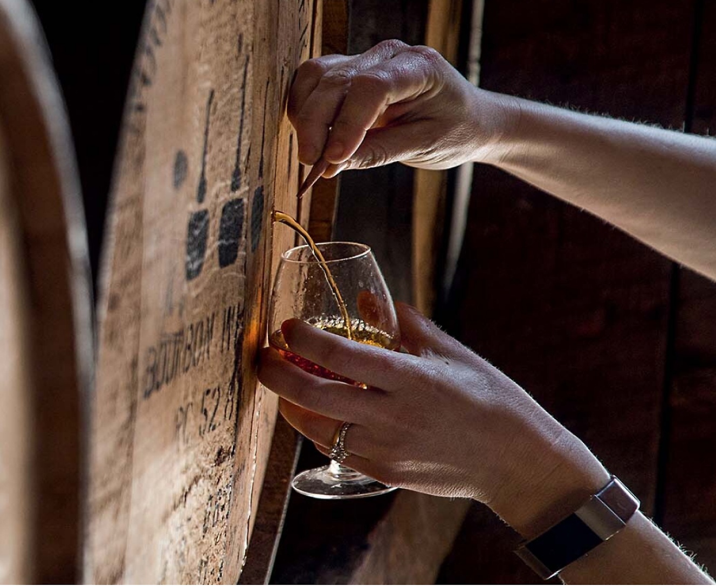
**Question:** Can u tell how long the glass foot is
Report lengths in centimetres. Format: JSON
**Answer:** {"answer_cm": 5.7}

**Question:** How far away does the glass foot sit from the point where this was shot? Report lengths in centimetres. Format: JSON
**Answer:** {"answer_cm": 70.1}

